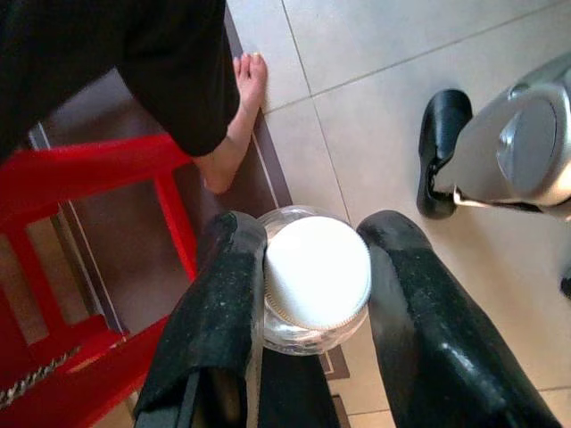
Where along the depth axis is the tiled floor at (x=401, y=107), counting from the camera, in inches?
23.6 in
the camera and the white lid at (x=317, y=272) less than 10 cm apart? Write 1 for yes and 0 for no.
1
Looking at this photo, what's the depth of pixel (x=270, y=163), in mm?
658 mm
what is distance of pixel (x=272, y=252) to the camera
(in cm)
8.6 cm
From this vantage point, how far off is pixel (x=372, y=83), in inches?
23.7 in
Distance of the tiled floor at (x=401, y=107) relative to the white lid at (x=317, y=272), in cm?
57.6 cm
